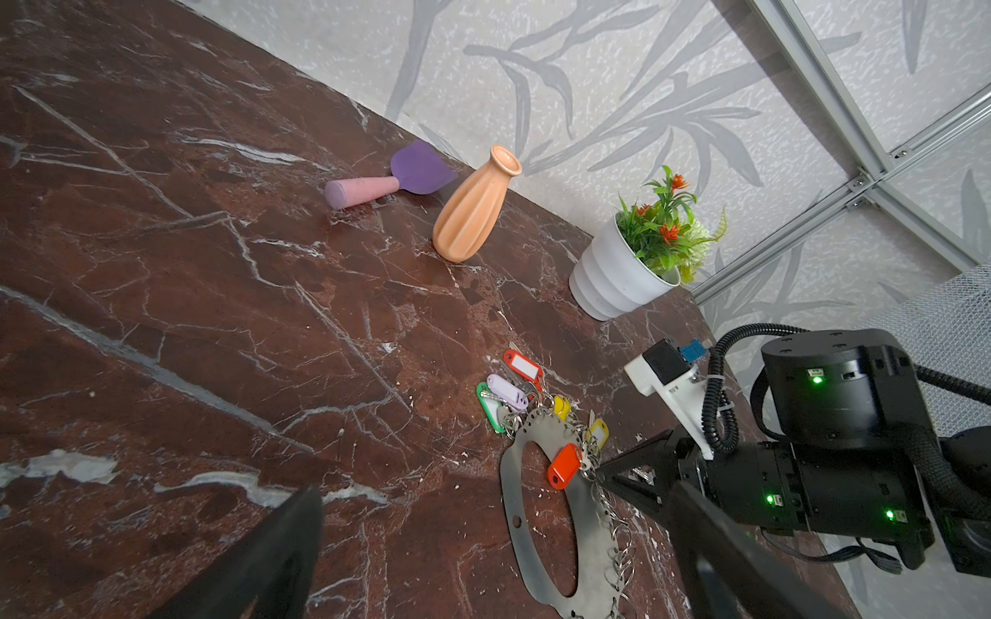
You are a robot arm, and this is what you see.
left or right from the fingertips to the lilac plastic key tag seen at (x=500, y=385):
right
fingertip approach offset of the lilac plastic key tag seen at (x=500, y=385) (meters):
0.219
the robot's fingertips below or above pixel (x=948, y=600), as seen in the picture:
above
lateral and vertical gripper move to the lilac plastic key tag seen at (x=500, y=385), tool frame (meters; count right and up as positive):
[0.011, -0.134]
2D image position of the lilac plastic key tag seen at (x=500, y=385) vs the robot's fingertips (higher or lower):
higher
